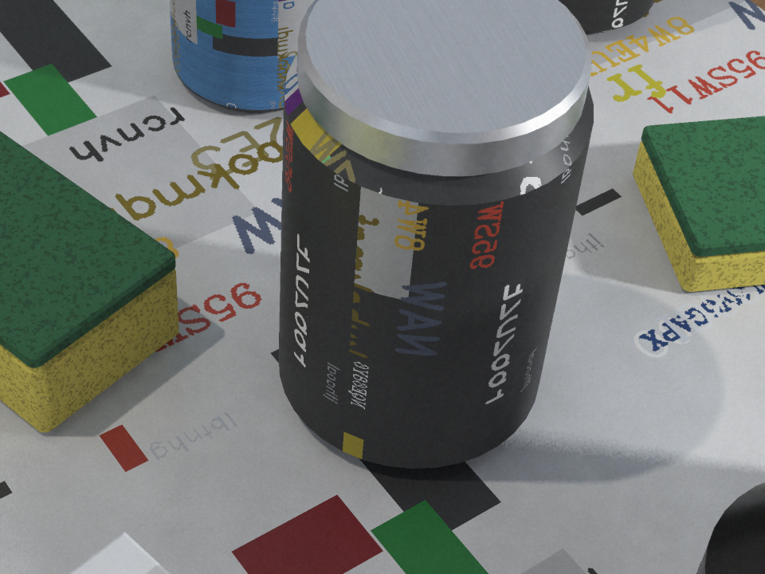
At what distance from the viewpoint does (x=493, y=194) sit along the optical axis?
409 mm

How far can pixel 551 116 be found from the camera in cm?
40.5

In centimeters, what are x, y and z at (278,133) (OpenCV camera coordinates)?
(-3.9, -5.8, 60.1)

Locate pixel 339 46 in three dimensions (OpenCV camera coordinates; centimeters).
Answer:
(-1.1, -6.3, 41.7)

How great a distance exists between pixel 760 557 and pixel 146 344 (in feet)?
0.77

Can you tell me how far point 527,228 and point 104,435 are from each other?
159mm

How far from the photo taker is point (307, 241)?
0.44 metres

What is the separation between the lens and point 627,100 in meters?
0.63

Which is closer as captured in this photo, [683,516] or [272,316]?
[683,516]

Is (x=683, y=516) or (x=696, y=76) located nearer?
(x=683, y=516)

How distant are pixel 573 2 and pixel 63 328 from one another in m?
0.27

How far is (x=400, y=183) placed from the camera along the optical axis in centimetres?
40.8

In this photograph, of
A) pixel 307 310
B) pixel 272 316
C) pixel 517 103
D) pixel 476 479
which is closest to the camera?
pixel 517 103

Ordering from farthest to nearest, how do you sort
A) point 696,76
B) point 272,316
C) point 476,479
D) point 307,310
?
point 696,76 > point 272,316 > point 476,479 > point 307,310

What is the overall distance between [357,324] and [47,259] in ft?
0.36

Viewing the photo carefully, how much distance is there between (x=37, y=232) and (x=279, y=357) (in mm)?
87

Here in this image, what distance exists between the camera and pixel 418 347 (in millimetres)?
448

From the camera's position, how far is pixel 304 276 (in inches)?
17.86

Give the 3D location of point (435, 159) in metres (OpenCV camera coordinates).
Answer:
(0.013, -0.032, 0.401)

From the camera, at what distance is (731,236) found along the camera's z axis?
54.2 cm

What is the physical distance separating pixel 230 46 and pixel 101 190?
7.1cm

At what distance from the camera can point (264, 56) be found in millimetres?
584
